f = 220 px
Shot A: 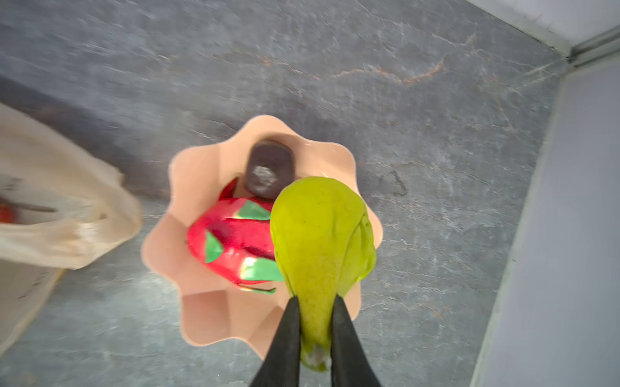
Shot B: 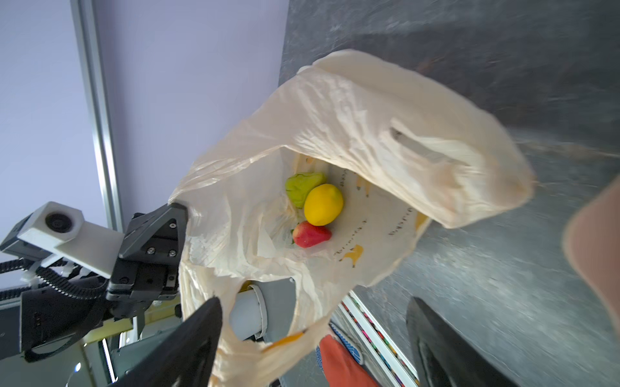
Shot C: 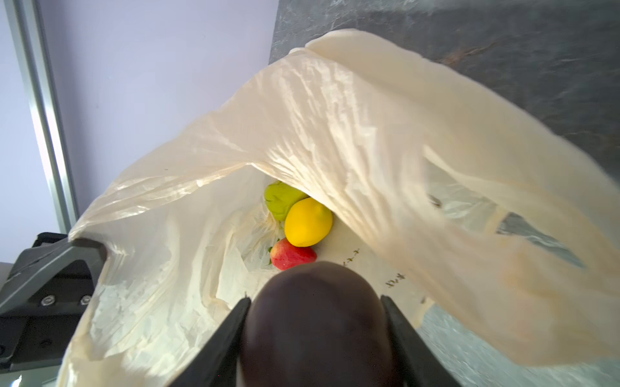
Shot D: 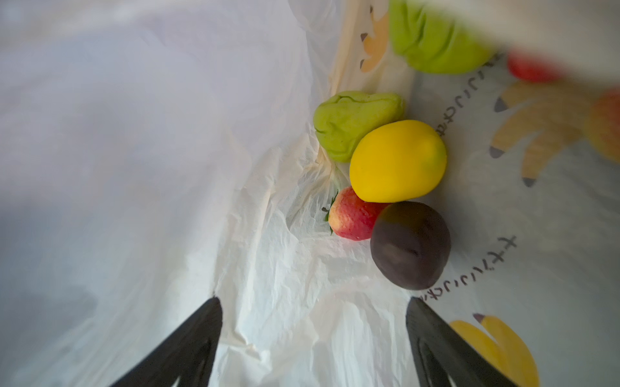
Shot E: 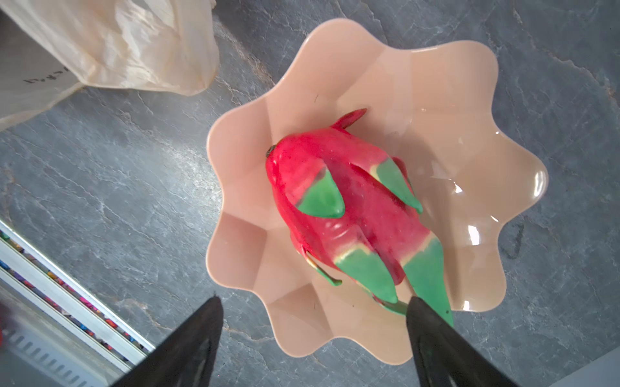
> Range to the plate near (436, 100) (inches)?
6.5 inches
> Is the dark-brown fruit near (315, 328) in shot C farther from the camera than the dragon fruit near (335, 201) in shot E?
nope
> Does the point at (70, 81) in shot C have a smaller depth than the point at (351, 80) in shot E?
nope
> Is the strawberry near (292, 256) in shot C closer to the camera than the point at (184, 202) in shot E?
nope
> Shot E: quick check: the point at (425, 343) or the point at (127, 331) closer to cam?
the point at (425, 343)
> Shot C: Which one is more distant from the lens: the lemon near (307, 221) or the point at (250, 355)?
the lemon near (307, 221)
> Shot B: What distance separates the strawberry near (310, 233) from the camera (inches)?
15.8 inches
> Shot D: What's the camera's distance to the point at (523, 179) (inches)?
5.1 inches
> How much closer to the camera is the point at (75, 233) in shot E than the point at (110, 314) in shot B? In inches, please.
1.5 inches
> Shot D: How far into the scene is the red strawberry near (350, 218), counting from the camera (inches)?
7.6 inches
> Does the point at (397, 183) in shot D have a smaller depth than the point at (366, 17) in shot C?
yep
